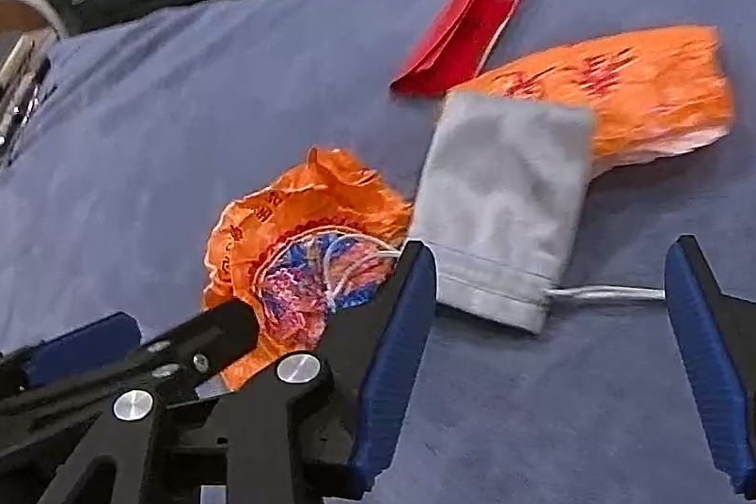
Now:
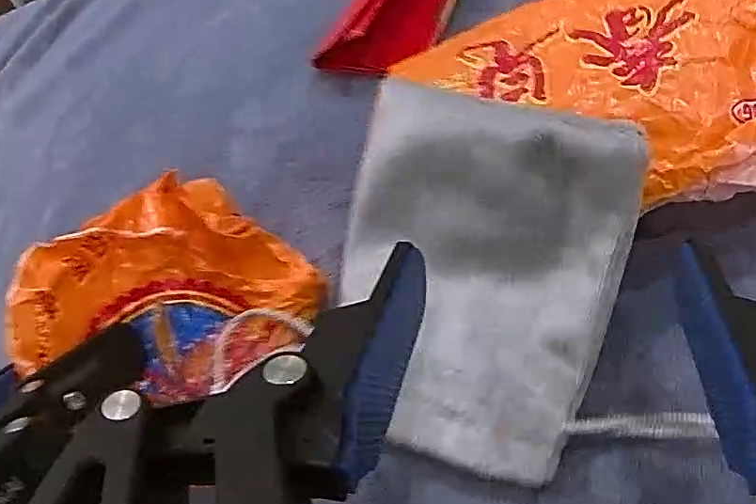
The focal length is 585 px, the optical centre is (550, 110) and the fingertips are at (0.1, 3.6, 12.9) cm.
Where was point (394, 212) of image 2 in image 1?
[453, 164]
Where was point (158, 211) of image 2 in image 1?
[310, 173]
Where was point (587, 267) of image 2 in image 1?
[562, 197]
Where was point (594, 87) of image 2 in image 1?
[571, 96]
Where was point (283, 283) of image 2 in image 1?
[387, 215]
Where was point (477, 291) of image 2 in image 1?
[499, 209]
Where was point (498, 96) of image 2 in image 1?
[517, 102]
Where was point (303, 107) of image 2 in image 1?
[379, 116]
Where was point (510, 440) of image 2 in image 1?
[514, 300]
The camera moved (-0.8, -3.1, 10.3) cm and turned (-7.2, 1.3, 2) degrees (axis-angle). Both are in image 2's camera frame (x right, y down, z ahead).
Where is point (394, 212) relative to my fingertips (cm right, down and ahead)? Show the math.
Same point in image 1: (453, 164)
Lens distortion: small
Corrected for the turn = (453, 164) rotated by (7.2, -1.3, -2) degrees = (440, 94)
Parallax in y = 94 - 212 = -118 px
Pixels from centre = 94 - 110 = -16 px
Depth = (focal length × move down - pixels from centre × move ahead) / parallax = (585 × (-3.1) - (-16) × 10.3) / (-118) = (-1813.5 - (-164.8)) / (-118) = -1648.7 / (-118) = 14.0 cm
Right of the camera = (x - centre x) × depth / focal length = (394 - 550) × 14.0 / 585 = -3.7 cm
Down from the camera = (y - centre y) × depth / focal length = (212 - 110) × 14.0 / 585 = 2.4 cm
Offset = (right, down, depth) - fingertips = (-3.7, 2.4, 14.0) - (0.1, 3.6, 12.9) = (-3.8, -1.2, 1.1) cm
Is that point where the fingertips would close? maybe
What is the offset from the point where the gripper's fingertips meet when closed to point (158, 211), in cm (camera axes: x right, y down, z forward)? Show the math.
Same point in image 1: (310, 173)
Lens distortion: too large to triangulate
Depth ≈ 14.6 cm
Right of the camera ≈ -11.9 cm
Down from the camera ≈ 3.0 cm
Offset = (right, down, depth) - fingertips = (-11.9, 3.0, 14.6) - (0.1, 3.6, 12.9) = (-12.0, -0.6, 1.7) cm
Is that point where the fingertips would close? no
